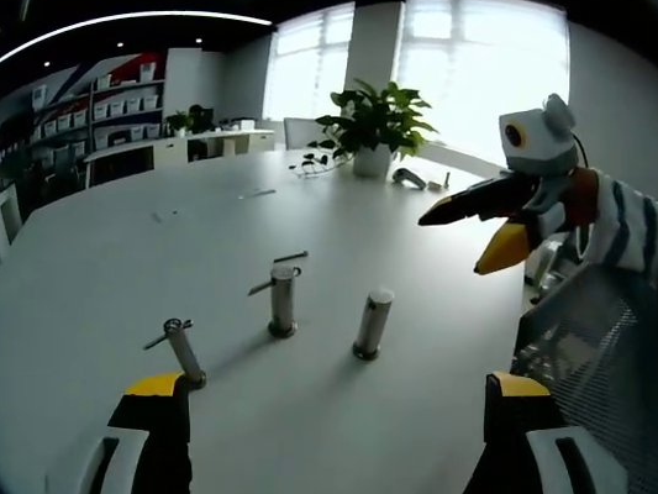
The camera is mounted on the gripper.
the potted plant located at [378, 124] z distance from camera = 79.8 centimeters
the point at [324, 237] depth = 41.9 centimeters
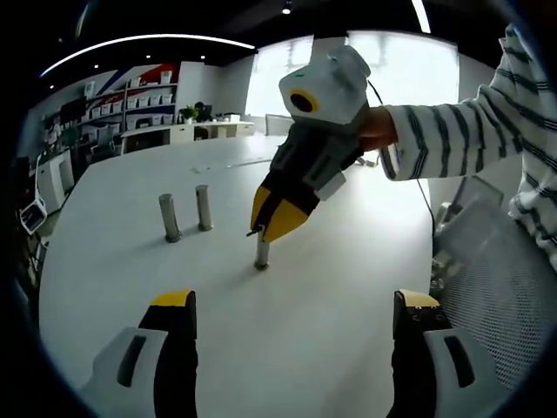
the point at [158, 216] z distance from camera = 25.8 centimeters
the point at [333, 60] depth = 11.1 centimeters
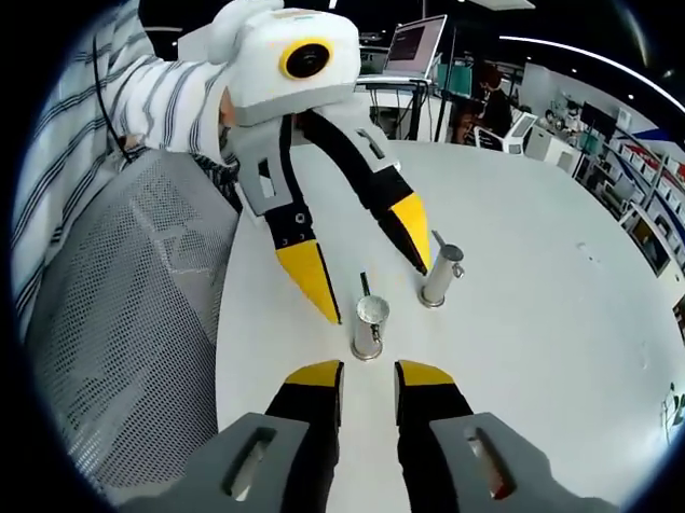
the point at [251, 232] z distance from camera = 28.4 centimeters
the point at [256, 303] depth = 20.8 centimeters
